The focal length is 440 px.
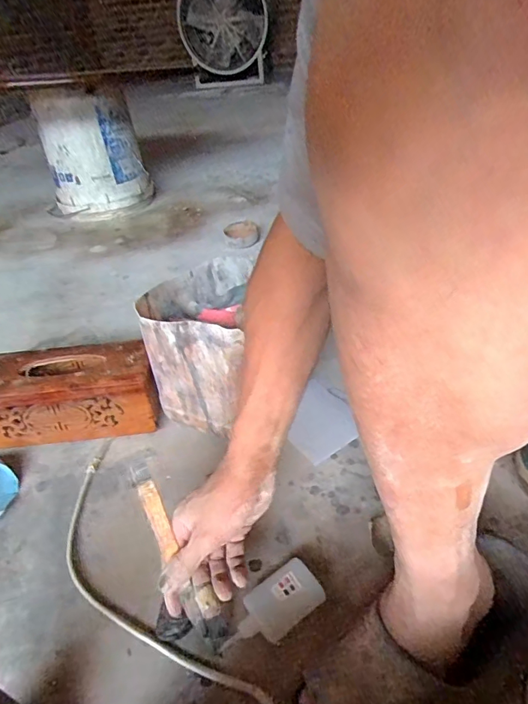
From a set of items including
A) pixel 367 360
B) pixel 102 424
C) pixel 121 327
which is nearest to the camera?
pixel 367 360

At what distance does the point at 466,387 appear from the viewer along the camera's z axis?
175 millimetres

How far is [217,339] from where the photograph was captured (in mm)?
508

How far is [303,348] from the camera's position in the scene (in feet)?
1.303

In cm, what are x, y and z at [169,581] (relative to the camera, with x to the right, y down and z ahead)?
(-8.6, 21.1, 40.0)

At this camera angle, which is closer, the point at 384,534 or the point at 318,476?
the point at 384,534

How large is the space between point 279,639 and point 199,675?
7.8 centimetres

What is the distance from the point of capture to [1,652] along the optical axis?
42.6cm

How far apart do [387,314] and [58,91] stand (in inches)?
50.24

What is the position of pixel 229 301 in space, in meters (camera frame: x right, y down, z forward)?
(-0.051, -0.075, 0.646)

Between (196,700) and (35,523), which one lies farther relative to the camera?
(35,523)

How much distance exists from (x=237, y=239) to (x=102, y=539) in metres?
0.808

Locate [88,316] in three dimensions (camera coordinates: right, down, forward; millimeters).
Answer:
(-372, -76, 923)

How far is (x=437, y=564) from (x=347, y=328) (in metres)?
0.212

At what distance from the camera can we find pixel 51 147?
4.066 feet

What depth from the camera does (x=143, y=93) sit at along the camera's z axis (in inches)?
83.40

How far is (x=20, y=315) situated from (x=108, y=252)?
31.6 centimetres

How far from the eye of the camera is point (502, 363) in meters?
0.163

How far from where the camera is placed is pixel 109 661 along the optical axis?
1.353ft

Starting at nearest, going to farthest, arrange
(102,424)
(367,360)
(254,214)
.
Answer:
1. (367,360)
2. (102,424)
3. (254,214)

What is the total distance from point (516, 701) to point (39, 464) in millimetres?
599

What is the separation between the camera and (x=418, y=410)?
0.196 meters

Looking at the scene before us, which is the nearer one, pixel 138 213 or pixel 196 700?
pixel 196 700
